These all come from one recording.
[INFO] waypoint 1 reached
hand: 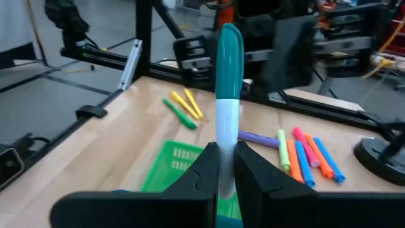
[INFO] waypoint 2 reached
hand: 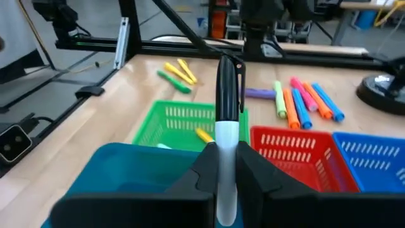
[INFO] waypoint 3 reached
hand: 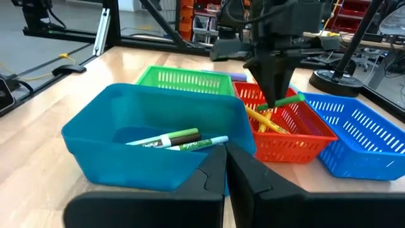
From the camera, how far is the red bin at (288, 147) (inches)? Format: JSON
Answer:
{"result_in": 10.2}
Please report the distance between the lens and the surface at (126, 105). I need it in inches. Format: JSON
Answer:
{"result_in": 11.4}
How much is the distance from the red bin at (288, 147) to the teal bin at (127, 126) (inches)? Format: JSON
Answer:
{"result_in": 8.8}
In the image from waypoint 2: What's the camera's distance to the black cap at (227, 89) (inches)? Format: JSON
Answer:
{"result_in": 3.8}
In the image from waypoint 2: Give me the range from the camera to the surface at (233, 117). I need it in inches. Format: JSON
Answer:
{"result_in": 3.8}
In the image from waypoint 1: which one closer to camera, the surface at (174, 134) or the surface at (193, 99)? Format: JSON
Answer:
{"result": "surface at (174, 134)"}
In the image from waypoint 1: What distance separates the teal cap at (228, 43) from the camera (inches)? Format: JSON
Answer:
{"result_in": 3.9}
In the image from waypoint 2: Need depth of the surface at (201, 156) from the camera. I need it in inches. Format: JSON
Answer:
{"result_in": 3.4}
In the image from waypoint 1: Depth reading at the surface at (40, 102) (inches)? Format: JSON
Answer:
{"result_in": 67.2}
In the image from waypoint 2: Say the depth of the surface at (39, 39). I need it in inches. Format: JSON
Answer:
{"result_in": 84.9}
